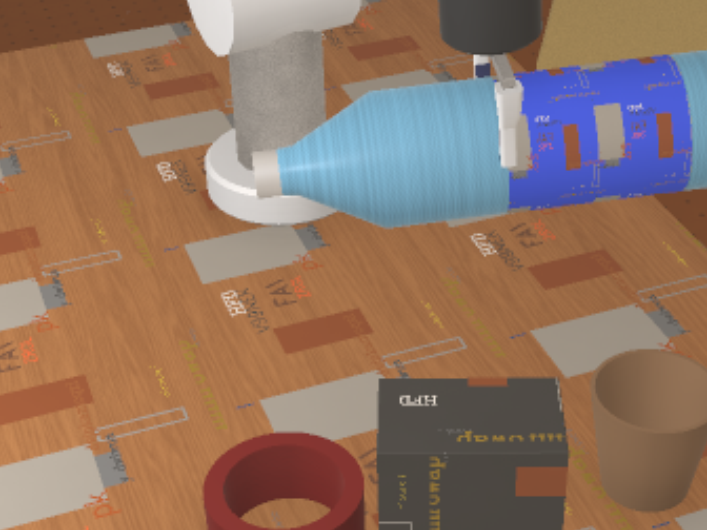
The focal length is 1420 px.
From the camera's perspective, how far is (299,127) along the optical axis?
1202 millimetres

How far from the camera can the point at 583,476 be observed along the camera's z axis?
96.0 centimetres

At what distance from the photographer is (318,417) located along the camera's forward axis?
3.341 ft

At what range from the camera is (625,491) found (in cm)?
92.3

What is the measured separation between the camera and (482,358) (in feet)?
3.50

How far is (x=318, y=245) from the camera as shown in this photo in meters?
1.20

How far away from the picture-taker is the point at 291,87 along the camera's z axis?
3.869ft

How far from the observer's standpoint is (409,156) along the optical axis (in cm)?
86.7
